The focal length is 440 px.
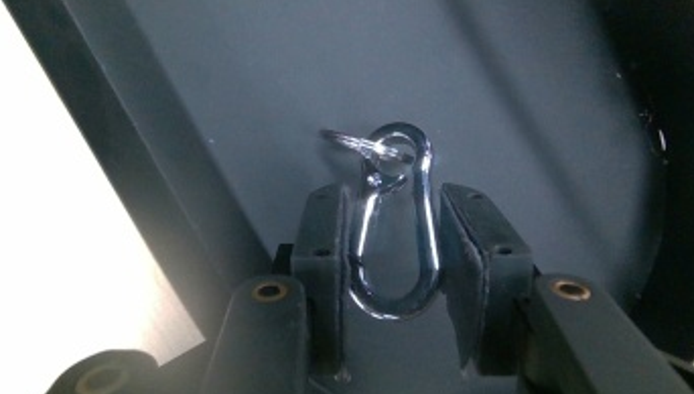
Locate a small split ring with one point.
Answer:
(362, 143)

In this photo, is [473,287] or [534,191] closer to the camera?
[473,287]

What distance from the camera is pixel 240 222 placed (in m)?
0.144

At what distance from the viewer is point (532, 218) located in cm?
14.4

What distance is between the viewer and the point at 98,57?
0.457 feet

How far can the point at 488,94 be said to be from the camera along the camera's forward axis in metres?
0.141

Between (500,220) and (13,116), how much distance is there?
0.490ft

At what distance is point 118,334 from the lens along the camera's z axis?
0.147 meters

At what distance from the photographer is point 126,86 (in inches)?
5.51

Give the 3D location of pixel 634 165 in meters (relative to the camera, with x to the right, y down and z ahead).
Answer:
(0.094, -0.010, 0.142)

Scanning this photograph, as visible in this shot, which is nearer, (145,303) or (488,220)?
(488,220)

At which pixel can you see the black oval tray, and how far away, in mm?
(554, 82), 140 mm

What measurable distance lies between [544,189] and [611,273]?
0.120ft

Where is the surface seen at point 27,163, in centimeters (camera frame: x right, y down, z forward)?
(-10.2, -1.1, 14.2)

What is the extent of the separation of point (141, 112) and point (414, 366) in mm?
122

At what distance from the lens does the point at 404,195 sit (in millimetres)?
137

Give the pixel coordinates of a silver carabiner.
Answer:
(392, 226)

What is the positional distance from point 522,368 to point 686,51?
0.106 metres

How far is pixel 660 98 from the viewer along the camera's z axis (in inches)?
5.31
